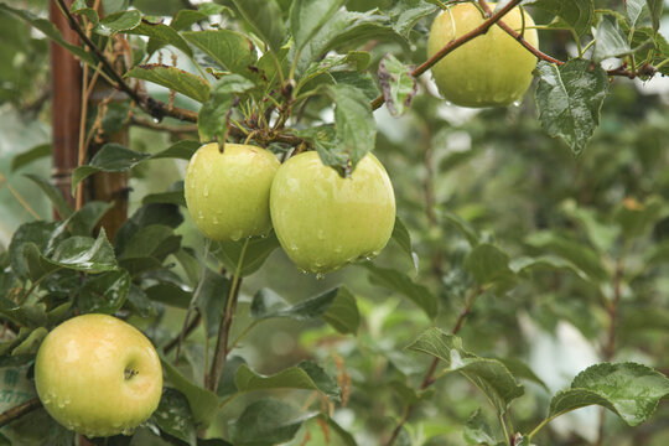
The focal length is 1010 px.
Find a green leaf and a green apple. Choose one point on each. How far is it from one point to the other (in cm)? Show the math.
Green leaf: at (471, 367), depth ≈ 59.5 cm
Green apple: at (98, 376), depth ≈ 60.2 cm
Difference in the image plane ≈ 22.0 cm
Depth difference = 60.2 - 59.5 = 0.7 cm
Total distance = √(difference in the image plane² + depth difference²) = √(22.0² + 0.7²) = 22.0 cm
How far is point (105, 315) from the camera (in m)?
0.645
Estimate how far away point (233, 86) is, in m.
0.525
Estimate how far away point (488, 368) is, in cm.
59.9
